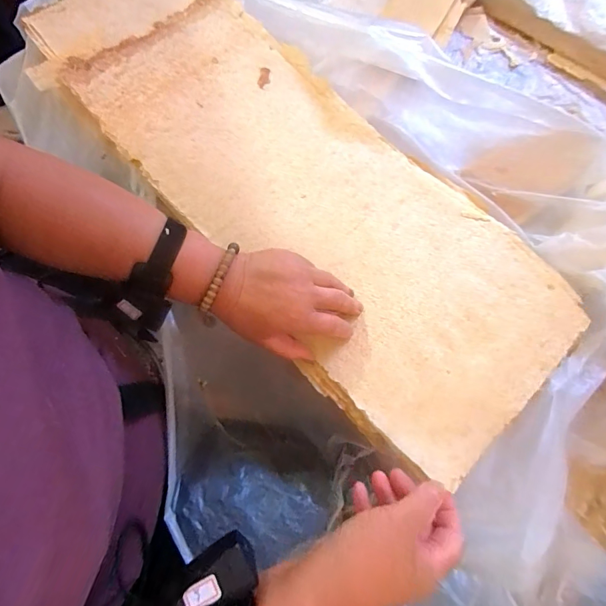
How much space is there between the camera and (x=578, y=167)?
56.1cm

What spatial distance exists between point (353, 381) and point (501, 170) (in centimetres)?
42.4

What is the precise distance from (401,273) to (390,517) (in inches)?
9.61

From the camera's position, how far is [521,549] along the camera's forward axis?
1.276 ft

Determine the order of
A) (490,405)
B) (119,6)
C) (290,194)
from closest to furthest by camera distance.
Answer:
(490,405) → (290,194) → (119,6)

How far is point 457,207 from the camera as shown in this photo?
49.4 centimetres

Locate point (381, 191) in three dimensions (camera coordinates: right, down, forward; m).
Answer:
(0.097, -0.142, 0.502)

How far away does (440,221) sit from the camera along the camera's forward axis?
0.486 m

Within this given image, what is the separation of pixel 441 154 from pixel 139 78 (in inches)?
18.49

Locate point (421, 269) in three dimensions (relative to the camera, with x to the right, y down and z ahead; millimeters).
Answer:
(131, -39, 460)

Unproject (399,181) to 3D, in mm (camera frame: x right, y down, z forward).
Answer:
(120, -157, 510)

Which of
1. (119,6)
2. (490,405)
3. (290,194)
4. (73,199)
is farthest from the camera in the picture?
(119,6)

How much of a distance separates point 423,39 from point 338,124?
0.153 meters

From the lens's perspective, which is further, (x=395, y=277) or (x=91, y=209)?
(x=395, y=277)

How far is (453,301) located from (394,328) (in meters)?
0.072

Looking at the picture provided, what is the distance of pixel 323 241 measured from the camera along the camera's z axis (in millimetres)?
477

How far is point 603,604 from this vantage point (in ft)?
1.320

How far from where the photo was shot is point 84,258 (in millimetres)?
333

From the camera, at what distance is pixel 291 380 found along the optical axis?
51.5 centimetres

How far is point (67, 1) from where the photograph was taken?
52.5 cm

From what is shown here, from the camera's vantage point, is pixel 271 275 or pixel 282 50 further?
pixel 282 50

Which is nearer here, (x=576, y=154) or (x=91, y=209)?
(x=91, y=209)

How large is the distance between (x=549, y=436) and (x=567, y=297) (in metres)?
0.151
